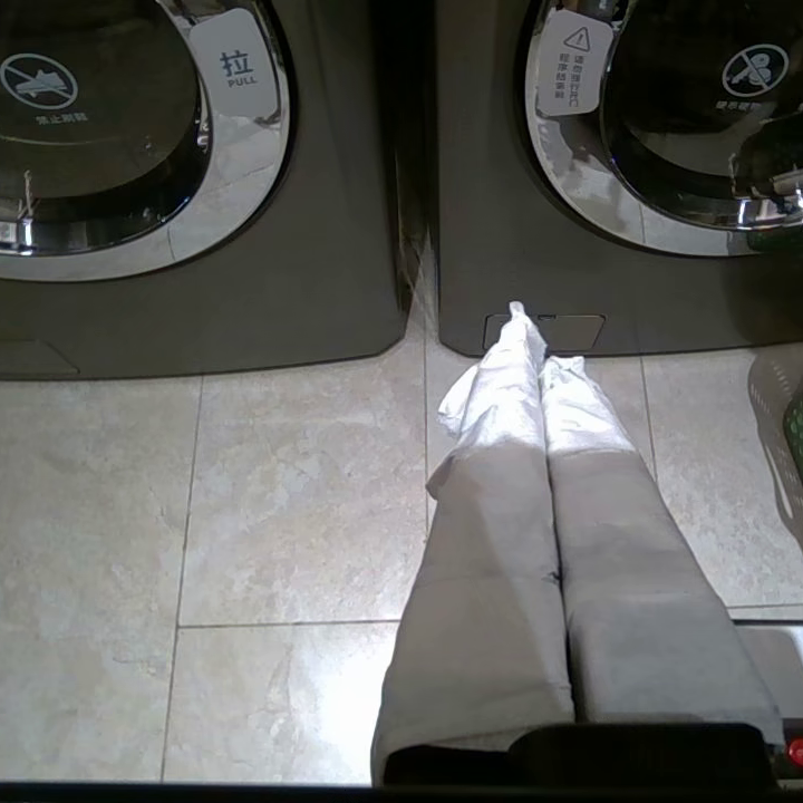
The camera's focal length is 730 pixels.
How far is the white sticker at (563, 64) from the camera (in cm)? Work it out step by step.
Physical size ≈ 5.4 cm
Opposite edges: (539, 59), (602, 73)
Size in the image = sqrt((602 - 539)^2 + (73 - 59)^2) = 65 px
Depth = focal length * physical size / size in the image = 730 * 5.4 / 65 = 60.6 cm
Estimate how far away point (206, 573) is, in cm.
101.5
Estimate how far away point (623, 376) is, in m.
1.140
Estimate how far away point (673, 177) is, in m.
0.754
